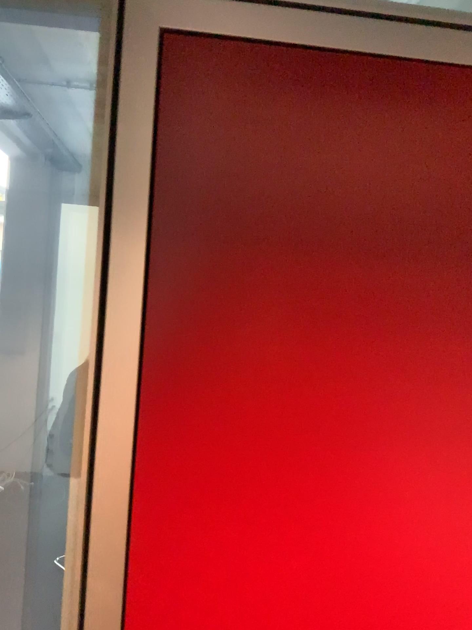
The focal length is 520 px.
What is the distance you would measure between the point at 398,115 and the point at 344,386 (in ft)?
1.30

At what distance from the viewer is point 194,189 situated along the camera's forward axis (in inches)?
28.6

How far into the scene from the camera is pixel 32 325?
227cm

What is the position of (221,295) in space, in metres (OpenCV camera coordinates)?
(-0.02, -0.02, 0.73)

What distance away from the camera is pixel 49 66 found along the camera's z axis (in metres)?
2.97

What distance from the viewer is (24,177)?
2.25 m

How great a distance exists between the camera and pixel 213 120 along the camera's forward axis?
2.38 ft

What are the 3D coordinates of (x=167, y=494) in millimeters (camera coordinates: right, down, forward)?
(-95, 260, 728)

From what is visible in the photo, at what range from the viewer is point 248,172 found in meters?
0.73

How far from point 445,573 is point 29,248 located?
79.9 inches

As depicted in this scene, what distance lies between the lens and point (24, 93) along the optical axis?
336 centimetres

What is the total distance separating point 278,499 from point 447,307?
370mm

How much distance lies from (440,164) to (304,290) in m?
0.27

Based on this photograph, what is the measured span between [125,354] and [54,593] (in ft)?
10.1

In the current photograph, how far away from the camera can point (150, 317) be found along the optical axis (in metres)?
0.72

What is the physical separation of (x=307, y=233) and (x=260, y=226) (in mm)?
68

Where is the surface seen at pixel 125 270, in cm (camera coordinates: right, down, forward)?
(-15, -5, 72)

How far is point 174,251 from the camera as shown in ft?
2.38
